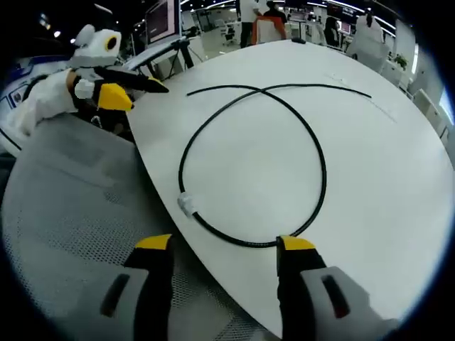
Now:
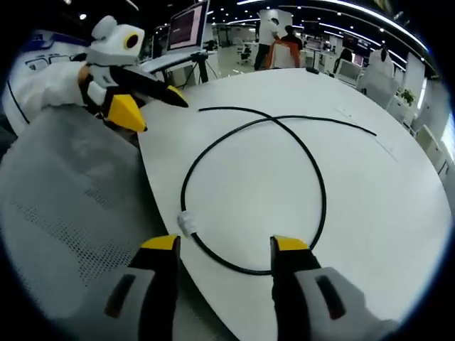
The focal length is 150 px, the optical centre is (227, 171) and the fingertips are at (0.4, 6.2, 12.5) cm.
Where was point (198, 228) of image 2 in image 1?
[198, 207]
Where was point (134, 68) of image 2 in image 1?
[117, 67]
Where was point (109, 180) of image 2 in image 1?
[111, 178]
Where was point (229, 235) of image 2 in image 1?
[229, 210]
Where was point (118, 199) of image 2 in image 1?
[121, 193]
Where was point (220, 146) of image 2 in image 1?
[212, 124]
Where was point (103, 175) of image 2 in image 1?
[104, 174]
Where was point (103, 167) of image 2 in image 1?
[104, 165]
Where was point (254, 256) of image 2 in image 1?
[256, 230]
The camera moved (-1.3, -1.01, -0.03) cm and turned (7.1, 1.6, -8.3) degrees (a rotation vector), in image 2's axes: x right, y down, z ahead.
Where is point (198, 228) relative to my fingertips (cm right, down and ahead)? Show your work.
In image 1: (198, 207)
Lens distortion: too large to triangulate
Estimated depth ≈ 18.6 cm
Right of the camera ≈ -3.8 cm
Down from the camera ≈ 7.5 cm
From the fingertips = (right, down, depth) - fingertips = (-3.8, 7.5, 18.6) - (0.4, 6.2, 12.5) = (-4.2, 1.3, 6.1) cm
Between the fingers? no
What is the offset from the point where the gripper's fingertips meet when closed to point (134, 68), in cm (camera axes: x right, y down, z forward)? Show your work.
In image 1: (117, 67)
Lens distortion: too large to triangulate
Estimated depth ≈ 15.7 cm
Right of the camera ≈ -14.5 cm
Down from the camera ≈ -16.0 cm
From the fingertips = (right, down, depth) - fingertips = (-14.5, -16.0, 15.7) - (0.4, 6.2, 12.5) = (-14.9, -22.2, 3.2) cm
Between the fingers? no
